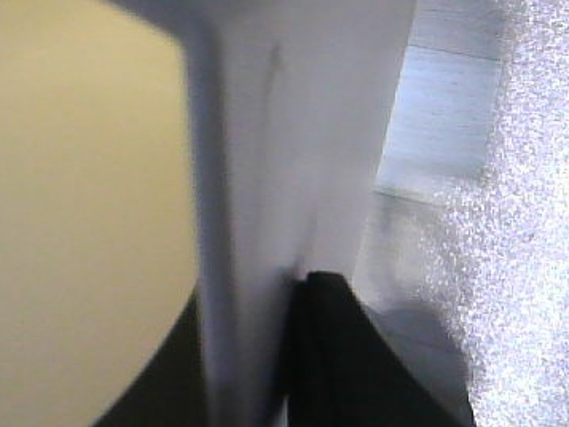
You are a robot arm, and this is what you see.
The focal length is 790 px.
### Camera-to-bin wall seen at (298, 66) range (millimeters)?
91 mm

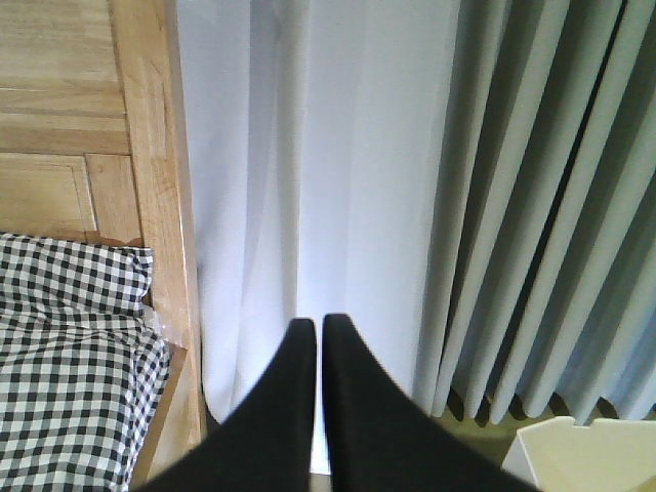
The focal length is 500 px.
### Camera-to-spot at pixel (353, 173) range (millimeters)?
826 mm

